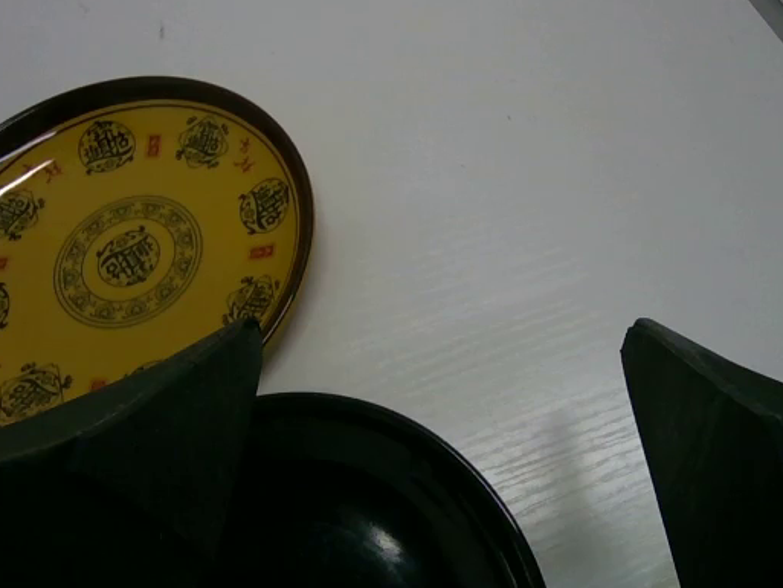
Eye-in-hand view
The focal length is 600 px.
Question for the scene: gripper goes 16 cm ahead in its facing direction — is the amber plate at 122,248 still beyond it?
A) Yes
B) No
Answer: B) No
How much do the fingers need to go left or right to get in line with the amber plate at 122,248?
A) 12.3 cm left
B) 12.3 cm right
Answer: A) 12.3 cm left
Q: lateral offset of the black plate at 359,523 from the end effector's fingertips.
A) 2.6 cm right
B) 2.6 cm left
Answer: B) 2.6 cm left
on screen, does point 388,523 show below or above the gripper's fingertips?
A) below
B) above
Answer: A) below
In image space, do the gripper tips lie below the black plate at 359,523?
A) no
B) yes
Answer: A) no
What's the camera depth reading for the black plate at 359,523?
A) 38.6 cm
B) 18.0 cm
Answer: B) 18.0 cm
